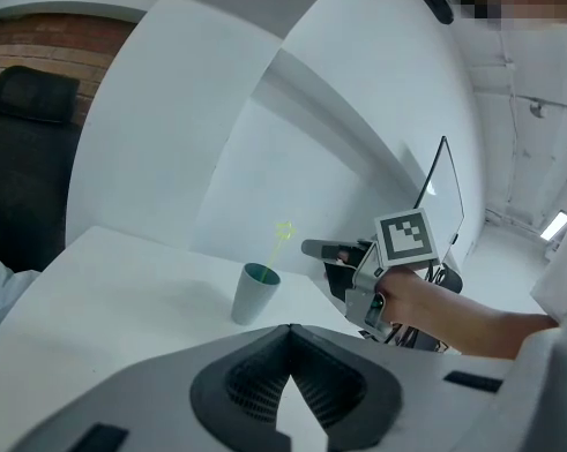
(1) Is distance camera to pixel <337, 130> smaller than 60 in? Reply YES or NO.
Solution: YES
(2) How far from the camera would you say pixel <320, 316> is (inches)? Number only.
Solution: 19.0
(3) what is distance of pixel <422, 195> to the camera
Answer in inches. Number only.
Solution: 28.0
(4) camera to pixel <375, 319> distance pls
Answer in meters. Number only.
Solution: 0.184
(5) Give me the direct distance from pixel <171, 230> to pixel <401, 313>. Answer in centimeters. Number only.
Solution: 57.3
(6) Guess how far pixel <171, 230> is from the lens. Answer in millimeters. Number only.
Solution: 470
